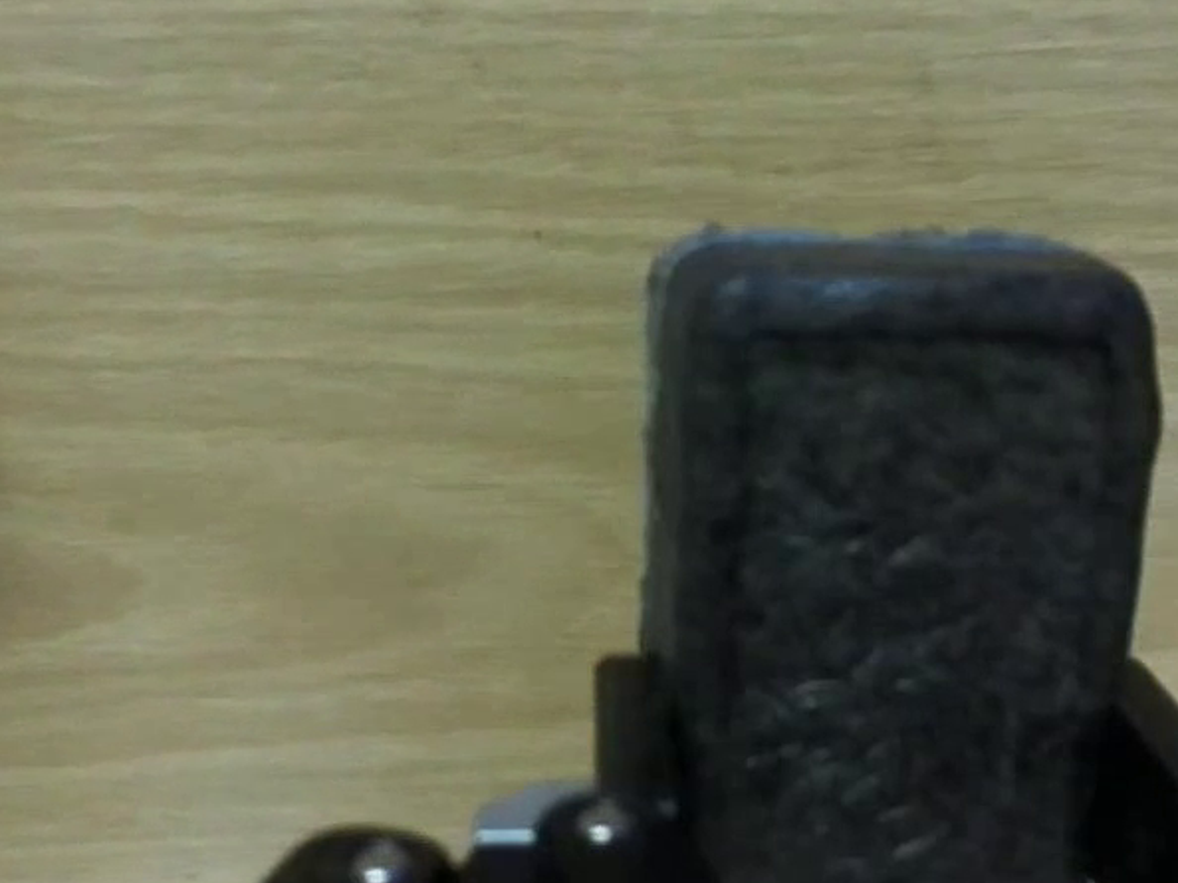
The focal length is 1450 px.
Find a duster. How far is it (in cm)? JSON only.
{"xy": [917, 622], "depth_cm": 14.8}
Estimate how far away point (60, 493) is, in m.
0.258
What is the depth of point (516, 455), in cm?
25.0
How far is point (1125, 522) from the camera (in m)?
0.147
